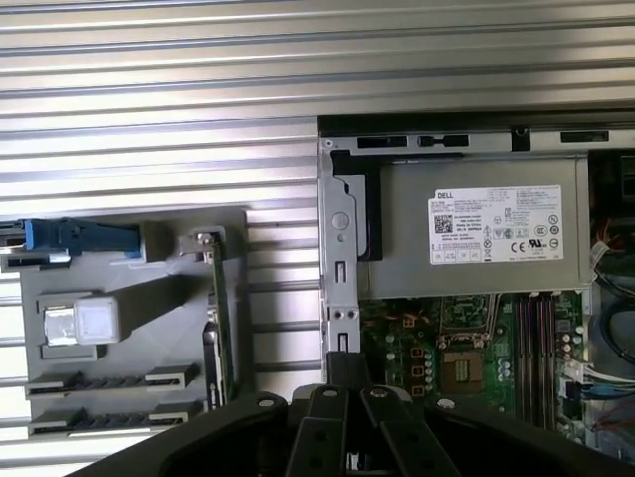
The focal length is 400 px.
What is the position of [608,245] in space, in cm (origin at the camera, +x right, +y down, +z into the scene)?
(25.9, 0.6, 34.6)

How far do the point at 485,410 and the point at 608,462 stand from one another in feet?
0.10

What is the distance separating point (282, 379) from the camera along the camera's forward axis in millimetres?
378

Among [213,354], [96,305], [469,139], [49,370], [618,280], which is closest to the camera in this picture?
[469,139]

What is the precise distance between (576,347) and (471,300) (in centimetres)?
11.4

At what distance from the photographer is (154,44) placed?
37.6 cm

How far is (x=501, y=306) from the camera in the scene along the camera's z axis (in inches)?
14.45

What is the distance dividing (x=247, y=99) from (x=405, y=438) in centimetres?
35.0

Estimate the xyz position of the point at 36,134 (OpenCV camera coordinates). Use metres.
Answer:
(-0.272, -0.100, 0.377)

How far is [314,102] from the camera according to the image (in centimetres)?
37.6

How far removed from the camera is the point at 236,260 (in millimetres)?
375

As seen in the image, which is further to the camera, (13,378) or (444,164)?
(13,378)

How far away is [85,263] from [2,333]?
11.1 cm

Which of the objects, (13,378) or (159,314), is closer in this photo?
(159,314)

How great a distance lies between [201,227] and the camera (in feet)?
1.11

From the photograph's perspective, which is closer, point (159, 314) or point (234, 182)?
point (159, 314)

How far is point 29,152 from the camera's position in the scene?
14.86 inches

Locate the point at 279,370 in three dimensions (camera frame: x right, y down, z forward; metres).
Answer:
(-0.037, 0.128, 0.378)

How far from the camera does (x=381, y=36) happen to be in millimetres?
374

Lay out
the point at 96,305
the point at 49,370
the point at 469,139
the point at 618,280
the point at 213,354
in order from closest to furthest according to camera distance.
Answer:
the point at 469,139 → the point at 96,305 → the point at 213,354 → the point at 618,280 → the point at 49,370

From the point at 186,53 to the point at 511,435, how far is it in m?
0.40

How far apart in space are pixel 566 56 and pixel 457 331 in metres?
0.28

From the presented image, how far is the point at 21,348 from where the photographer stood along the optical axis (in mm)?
378
